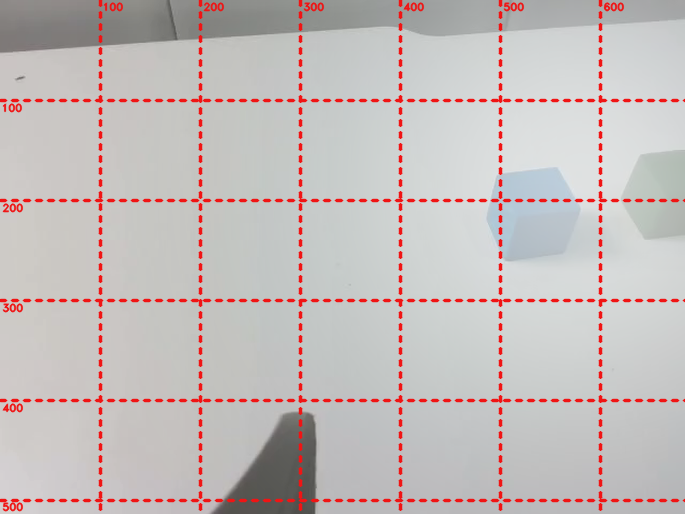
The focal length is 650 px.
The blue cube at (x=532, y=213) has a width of 7.6 cm.
